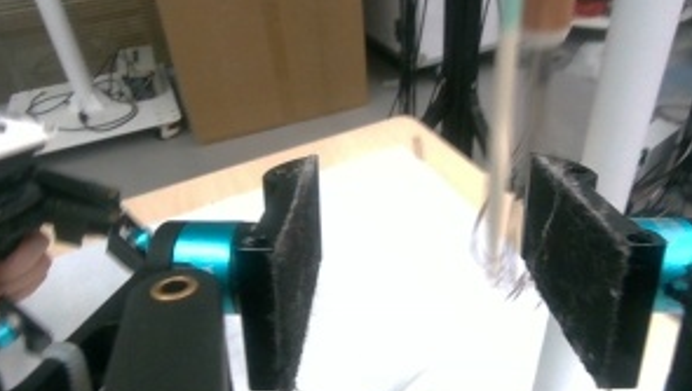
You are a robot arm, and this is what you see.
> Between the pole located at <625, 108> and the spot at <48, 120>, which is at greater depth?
The spot at <48, 120>.
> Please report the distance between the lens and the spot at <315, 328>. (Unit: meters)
0.461m.
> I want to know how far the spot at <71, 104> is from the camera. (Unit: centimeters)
218.9cm.
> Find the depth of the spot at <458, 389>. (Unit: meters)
0.387m.
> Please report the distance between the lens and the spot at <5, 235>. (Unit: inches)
13.5in.
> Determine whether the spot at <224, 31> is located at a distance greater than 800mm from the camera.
Yes.
